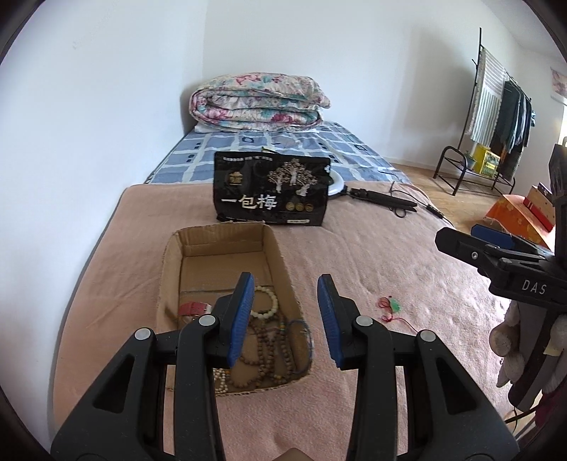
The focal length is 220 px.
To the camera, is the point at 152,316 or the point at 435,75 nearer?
the point at 152,316

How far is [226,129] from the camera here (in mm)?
1035

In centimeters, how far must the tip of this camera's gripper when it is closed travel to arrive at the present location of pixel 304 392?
19.5

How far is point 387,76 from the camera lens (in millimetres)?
1339

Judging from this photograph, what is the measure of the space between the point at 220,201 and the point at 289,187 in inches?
5.57

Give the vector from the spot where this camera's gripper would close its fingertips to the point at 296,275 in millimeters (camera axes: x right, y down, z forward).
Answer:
(21, 54, 235)

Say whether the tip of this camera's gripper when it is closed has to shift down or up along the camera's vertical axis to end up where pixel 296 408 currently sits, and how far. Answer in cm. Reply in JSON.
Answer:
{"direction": "down", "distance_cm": 19.0}

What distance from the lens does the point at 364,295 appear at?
0.34 meters

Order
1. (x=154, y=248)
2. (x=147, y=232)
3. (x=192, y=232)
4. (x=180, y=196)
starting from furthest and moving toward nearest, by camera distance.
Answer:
(x=180, y=196), (x=147, y=232), (x=154, y=248), (x=192, y=232)

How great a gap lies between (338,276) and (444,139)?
2314 mm

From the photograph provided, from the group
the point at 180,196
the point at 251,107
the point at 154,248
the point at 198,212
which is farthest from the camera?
the point at 251,107

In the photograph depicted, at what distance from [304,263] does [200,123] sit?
981 mm

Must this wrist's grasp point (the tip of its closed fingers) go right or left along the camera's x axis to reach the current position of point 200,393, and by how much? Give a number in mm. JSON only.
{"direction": "left", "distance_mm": 23}

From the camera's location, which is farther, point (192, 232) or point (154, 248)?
point (154, 248)

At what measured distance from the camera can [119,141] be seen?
0.44m

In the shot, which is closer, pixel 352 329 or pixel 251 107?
pixel 352 329

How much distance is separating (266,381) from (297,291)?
0.16 m

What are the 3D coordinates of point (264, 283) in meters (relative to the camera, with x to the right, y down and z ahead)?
(-0.031, 0.095, 0.338)

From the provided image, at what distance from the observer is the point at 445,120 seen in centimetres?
158.3

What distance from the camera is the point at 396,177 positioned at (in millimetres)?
788

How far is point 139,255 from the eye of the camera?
0.35 metres

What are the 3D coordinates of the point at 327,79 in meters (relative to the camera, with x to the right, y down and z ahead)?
(0.321, -1.067, 1.347)

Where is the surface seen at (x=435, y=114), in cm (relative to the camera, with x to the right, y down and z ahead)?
(147.8, -106.5, 155.5)

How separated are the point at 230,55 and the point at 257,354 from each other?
1.64m

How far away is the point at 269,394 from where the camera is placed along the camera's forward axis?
0.21 m

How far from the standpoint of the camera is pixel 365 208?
0.56 m

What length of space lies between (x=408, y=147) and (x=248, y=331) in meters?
2.15
